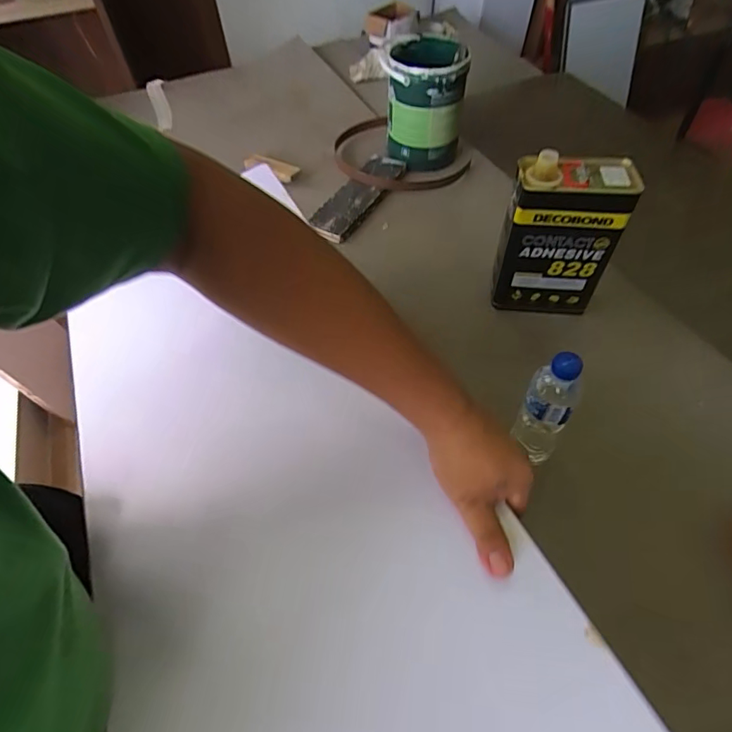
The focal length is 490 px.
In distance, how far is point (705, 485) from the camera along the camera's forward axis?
65.5cm

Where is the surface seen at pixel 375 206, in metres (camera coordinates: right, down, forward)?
(0.021, -0.338, 1.034)

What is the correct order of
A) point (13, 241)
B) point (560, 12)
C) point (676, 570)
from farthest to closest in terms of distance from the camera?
1. point (560, 12)
2. point (676, 570)
3. point (13, 241)

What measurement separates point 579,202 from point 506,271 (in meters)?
0.152

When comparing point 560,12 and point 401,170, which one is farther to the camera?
point 560,12

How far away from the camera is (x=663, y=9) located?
1.917 metres

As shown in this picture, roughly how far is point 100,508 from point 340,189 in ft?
2.800

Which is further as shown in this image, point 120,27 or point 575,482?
point 120,27

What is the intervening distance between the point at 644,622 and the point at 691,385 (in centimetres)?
37.3

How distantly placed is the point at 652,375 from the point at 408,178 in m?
0.658

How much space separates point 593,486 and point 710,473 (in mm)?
147

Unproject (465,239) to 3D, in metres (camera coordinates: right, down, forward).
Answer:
(0.175, -0.221, 0.857)

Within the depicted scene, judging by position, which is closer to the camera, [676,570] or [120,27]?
[676,570]

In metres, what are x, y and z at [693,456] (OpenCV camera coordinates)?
(0.462, 0.128, 0.689)

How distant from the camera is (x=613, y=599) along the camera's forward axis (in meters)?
0.663

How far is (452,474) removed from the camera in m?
0.375

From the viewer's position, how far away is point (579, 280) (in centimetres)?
79.1

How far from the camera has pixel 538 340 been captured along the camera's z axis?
859 millimetres

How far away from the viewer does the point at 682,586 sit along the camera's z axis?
0.631m

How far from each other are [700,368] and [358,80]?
1.204 meters

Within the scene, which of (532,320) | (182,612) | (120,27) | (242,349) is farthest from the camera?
(120,27)

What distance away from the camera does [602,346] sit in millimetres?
834

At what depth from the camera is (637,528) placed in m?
0.678
